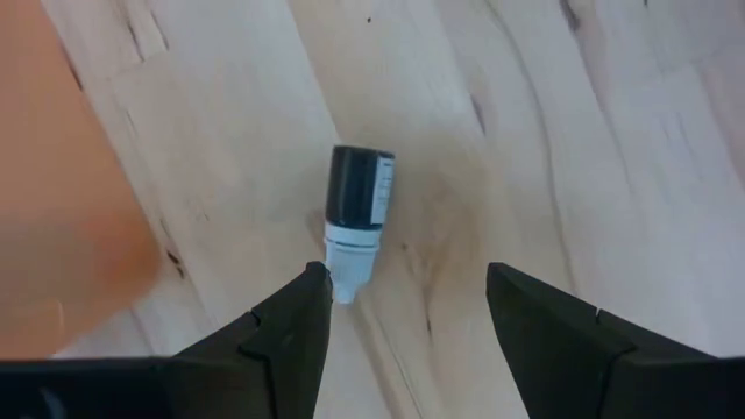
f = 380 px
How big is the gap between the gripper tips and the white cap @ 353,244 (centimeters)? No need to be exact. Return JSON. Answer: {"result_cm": 2}
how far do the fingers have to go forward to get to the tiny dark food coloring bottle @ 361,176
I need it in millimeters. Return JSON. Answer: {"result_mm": 12}
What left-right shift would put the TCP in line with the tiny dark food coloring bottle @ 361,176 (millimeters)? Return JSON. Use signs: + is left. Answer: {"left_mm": 14}
